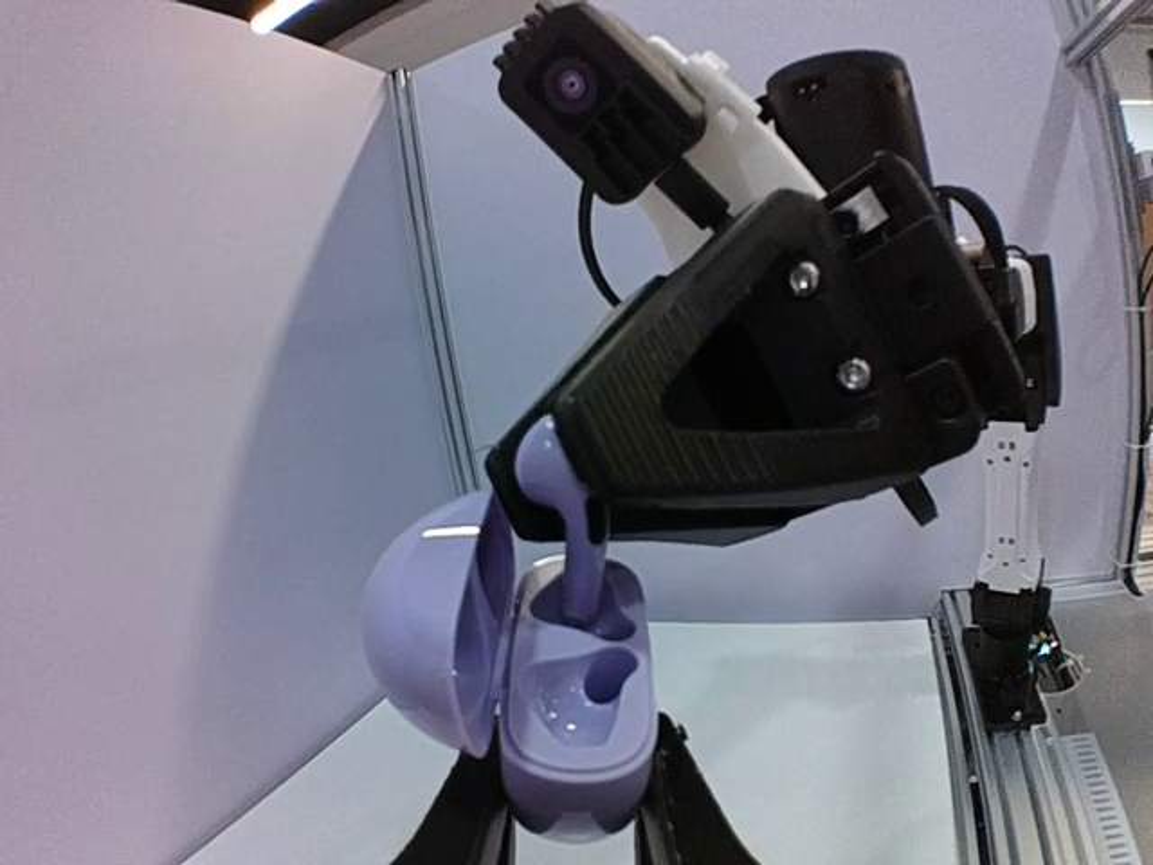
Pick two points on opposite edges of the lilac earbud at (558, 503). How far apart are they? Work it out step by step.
Actual span ≈ 2.8 cm
Edges: (531, 427), (596, 609)
Span in the image = √((596 - 531)² + (609 - 427)²) = 193 px
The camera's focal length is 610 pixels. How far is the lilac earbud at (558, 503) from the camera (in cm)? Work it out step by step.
Distance from the camera = focal length × actual span / span in the image = 610 × 2.8 / 193 = 8.8 cm
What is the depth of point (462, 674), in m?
0.066
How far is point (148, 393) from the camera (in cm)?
51.8
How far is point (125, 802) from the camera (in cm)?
41.0
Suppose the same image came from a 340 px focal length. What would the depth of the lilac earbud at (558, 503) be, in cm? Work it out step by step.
Distance from the camera = focal length × actual span / span in the image = 340 × 2.8 / 193 = 4.9 cm
